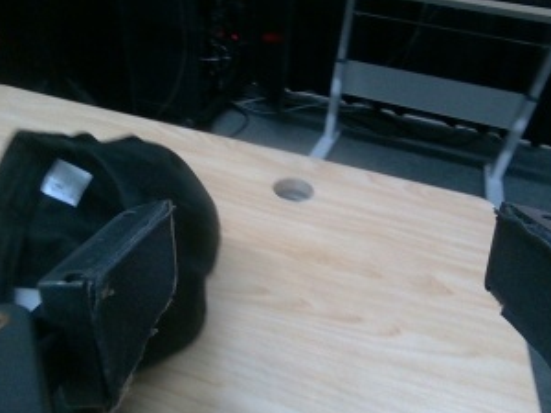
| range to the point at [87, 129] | 0.6 m |
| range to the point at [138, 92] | 1.7 m |
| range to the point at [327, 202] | 0.5 m |
